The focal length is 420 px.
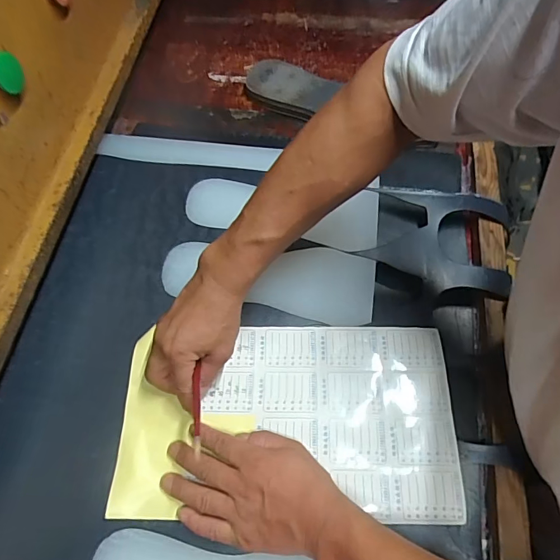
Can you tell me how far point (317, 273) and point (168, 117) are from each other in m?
0.398

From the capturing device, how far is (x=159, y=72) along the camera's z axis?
736mm

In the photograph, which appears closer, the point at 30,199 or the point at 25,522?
the point at 25,522

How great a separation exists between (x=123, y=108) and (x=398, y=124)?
524mm

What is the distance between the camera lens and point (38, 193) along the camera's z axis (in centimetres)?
51.9

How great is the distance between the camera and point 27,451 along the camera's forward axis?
452 mm

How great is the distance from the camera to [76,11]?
0.548m

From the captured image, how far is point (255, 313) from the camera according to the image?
0.509 meters

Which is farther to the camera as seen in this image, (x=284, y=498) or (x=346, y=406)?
(x=346, y=406)

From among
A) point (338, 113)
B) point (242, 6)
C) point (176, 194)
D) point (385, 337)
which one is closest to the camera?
point (338, 113)

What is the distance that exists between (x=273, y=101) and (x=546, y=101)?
49.3 cm

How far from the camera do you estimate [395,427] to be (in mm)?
450

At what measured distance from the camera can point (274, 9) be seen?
82.8 centimetres

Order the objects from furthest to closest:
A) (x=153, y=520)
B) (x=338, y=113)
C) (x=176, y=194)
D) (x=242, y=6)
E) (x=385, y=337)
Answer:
(x=242, y=6) > (x=176, y=194) > (x=385, y=337) > (x=153, y=520) > (x=338, y=113)

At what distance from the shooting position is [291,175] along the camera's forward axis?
379 millimetres

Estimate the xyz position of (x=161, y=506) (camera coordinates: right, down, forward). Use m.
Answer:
(-0.118, 0.224, 0.420)

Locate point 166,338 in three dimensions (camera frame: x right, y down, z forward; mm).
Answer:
(-108, 56, 406)

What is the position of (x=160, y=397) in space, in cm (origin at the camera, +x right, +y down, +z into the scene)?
(-13.1, 12.8, 46.4)

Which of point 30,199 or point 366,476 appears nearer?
point 366,476

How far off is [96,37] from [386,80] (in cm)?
47.2

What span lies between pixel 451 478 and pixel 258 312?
27.0 cm

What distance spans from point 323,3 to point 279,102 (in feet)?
1.094

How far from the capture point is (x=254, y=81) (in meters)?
0.697
